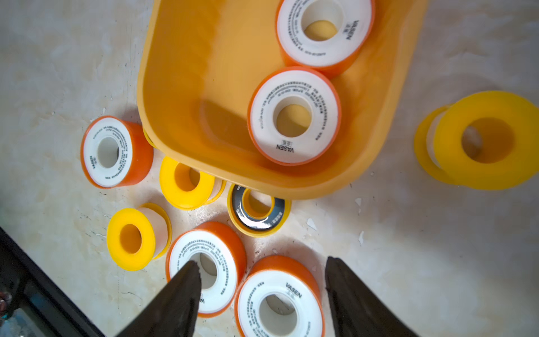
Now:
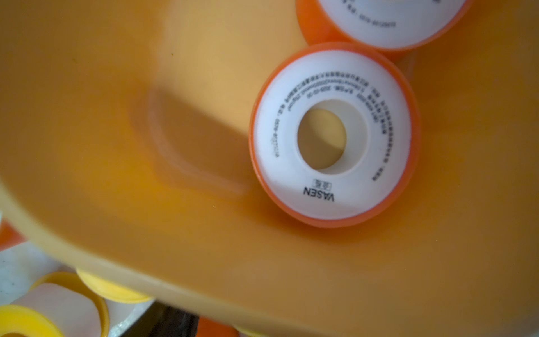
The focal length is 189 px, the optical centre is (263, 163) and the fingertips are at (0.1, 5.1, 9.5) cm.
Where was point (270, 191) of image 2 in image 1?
[259, 147]
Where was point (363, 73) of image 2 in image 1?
[308, 81]
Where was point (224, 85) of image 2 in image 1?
[239, 95]
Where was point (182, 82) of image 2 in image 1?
[217, 94]
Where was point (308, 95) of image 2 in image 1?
[278, 95]
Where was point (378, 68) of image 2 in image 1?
[315, 77]
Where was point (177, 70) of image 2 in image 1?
[215, 89]
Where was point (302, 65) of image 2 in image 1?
[275, 79]
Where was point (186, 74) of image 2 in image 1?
[219, 90]
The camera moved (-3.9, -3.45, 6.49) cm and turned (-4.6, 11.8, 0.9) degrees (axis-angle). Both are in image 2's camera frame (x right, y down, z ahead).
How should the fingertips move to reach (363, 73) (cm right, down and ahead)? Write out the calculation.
Same point in image 1: (308, 81)
Lens distortion: small
Without the rotation = (308, 81) rotated by (4.6, -11.8, -0.9) degrees = (268, 64)
Disparity in x = 268 - 363 = -95 px
Pixels from centre = 268 - 263 = 5 px
Depth = (focal length * move right - pixels from centre * move ahead) / disparity = (189 * (-3.9) - 5 * 6.49) / (-95) = (-737.1 - 32.45) / (-95) = -769.55 / (-95) = 8.1 cm
Right of the camera: about 4.3 cm
Down from the camera: about -3.6 cm
From the fingertips = (right, down, depth) - fingertips = (4.3, -3.6, 8.1) - (0.1, 5.1, 9.5) = (4.2, -8.7, -1.4) cm
If I closed now, would that point be between the fingertips? no
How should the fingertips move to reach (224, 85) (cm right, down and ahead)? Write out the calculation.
Same point in image 1: (239, 95)
Lens distortion: small
Without the rotation = (239, 95) rotated by (4.6, -11.8, -0.9) degrees = (195, 74)
Disparity in x = 195 - 224 = -29 px
Pixels from centre = 195 - 263 = -68 px
Depth = (focal length * move right - pixels from centre * move ahead) / disparity = (189 * (-3.9) - (-68) * 6.49) / (-29) = (-737.1 - (-441.32)) / (-29) = -295.78 / (-29) = 10.2 cm
Right of the camera: about -2.1 cm
Down from the camera: about -3.9 cm
From the fingertips = (right, down, depth) - fingertips = (-2.1, -3.9, 10.2) - (0.1, 5.1, 9.5) = (-2.2, -9.0, 0.7) cm
If I closed now, would that point be between the fingertips? no
